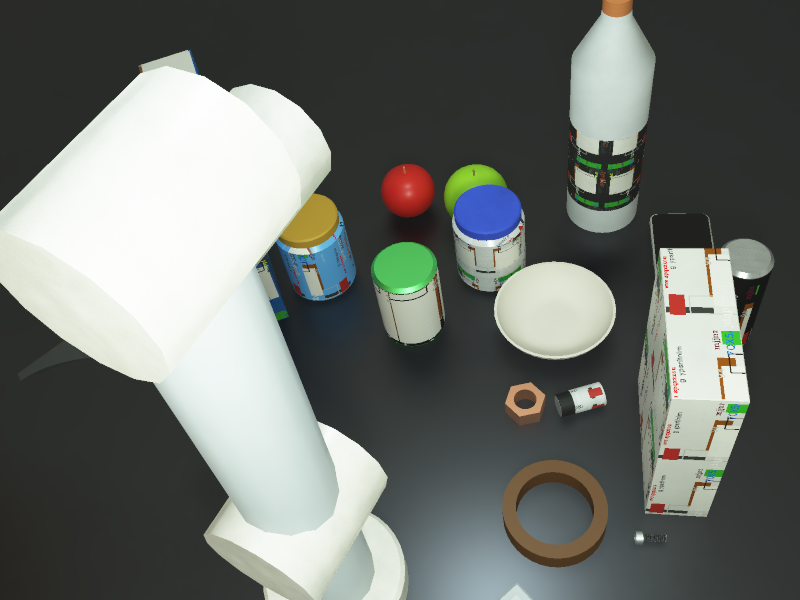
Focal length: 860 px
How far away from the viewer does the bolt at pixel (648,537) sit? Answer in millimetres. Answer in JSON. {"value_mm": 833}
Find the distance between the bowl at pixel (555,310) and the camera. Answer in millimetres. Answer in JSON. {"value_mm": 1014}
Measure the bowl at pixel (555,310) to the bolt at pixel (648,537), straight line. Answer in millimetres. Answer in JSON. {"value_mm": 289}
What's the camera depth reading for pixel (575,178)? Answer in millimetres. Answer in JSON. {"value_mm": 1035}
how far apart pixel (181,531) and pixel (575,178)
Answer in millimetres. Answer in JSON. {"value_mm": 604}
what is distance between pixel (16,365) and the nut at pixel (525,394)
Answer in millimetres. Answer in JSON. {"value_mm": 633}
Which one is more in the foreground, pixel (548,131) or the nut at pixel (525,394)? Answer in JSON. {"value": "nut at pixel (525,394)"}
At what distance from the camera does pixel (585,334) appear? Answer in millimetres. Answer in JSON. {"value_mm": 987}
